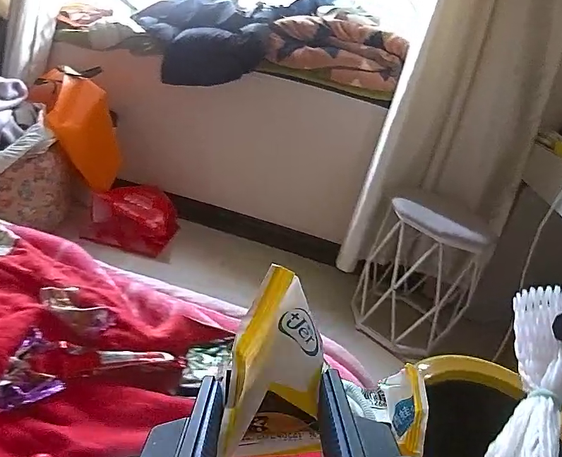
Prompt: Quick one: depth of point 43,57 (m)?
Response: 1.56 m

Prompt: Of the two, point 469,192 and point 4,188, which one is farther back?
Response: Point 469,192

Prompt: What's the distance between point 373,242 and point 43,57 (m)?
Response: 1.53 m

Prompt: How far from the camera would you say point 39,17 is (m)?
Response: 1.44 m

